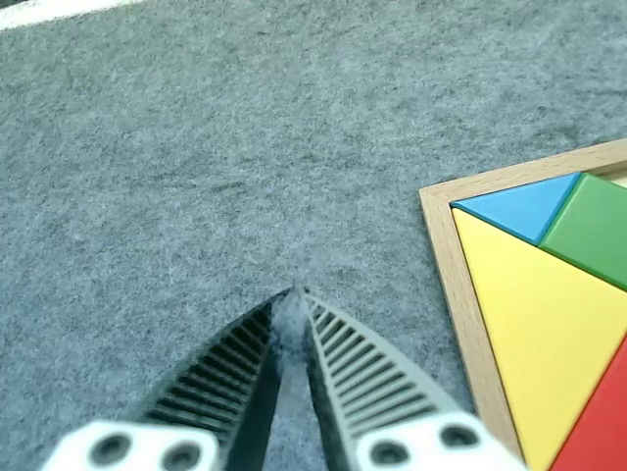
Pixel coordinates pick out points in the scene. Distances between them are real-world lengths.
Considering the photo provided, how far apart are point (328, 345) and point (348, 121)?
0.14 metres

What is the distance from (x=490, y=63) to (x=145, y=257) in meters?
0.18

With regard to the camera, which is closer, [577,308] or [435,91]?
[577,308]

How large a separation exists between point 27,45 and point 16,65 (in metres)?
0.02

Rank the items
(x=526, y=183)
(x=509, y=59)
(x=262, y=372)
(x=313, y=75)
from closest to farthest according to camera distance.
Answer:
1. (x=262, y=372)
2. (x=526, y=183)
3. (x=509, y=59)
4. (x=313, y=75)

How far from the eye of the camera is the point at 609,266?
15.1 centimetres

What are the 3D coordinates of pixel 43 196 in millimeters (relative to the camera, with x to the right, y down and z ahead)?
(-153, -22, 252)

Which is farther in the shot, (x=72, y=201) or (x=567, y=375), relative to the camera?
(x=72, y=201)

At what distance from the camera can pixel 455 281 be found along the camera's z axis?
6.45 inches

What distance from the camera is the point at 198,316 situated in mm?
194

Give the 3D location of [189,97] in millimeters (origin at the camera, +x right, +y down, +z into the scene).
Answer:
(-69, -77, 249)

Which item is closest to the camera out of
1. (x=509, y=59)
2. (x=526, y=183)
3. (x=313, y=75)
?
(x=526, y=183)

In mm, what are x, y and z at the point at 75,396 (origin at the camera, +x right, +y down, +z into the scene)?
(-103, 70, 194)

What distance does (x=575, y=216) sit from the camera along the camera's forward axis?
6.32 inches

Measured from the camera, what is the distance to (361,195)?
0.639 feet

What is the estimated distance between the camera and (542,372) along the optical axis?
0.14 m

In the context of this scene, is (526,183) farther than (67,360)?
No

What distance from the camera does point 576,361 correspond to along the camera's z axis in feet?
0.47

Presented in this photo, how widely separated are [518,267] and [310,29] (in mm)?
168

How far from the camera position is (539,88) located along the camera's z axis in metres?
0.19

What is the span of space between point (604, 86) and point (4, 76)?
1.200ft

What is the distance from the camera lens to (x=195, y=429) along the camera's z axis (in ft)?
0.27

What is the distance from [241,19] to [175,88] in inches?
2.26
